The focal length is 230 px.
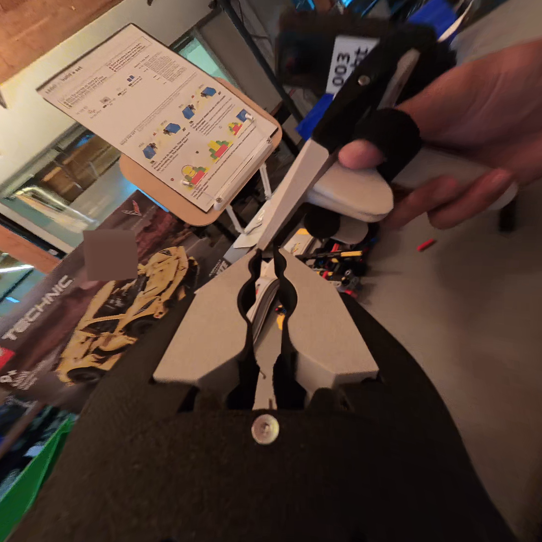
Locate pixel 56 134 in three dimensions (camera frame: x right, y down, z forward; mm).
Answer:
(-2756, -1750, 2916)

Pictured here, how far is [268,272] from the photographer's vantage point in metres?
0.41

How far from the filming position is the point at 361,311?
0.09 meters

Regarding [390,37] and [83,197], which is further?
[83,197]

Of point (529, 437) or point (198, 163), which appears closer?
point (529, 437)

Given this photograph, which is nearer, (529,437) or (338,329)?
(338,329)

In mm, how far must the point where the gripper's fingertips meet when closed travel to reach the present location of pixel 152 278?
391

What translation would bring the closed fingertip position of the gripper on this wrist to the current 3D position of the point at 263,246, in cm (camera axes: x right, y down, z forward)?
(-0.4, 0.0, -2.0)

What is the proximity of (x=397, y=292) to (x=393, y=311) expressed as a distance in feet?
0.07

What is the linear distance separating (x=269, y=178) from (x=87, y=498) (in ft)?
12.85

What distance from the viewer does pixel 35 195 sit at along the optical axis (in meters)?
3.15

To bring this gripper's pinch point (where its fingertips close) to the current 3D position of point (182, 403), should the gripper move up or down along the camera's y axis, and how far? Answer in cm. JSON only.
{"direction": "down", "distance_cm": 4.8}

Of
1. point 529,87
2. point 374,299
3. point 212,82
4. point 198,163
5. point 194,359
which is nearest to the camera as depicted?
point 194,359

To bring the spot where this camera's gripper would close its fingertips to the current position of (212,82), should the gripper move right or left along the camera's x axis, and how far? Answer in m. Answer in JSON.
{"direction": "left", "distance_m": 0.141}

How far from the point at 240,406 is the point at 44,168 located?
4.44 meters

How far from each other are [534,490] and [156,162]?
2.068ft

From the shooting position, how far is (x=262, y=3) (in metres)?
4.09

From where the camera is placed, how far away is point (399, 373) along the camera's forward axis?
6.5 cm

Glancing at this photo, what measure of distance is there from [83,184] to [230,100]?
4.16 metres

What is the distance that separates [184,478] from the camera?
0.140ft

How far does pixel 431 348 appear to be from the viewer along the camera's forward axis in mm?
164

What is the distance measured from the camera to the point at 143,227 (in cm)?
46.1

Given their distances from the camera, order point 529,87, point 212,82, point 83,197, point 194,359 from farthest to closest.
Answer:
point 83,197, point 212,82, point 529,87, point 194,359

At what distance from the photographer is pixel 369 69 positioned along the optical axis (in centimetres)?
11.6

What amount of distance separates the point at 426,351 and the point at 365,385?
0.451 feet

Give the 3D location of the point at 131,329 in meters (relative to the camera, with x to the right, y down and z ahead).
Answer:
(-0.264, 0.110, 0.431)

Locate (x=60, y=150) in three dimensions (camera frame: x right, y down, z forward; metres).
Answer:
(-2.884, -1.654, 3.116)
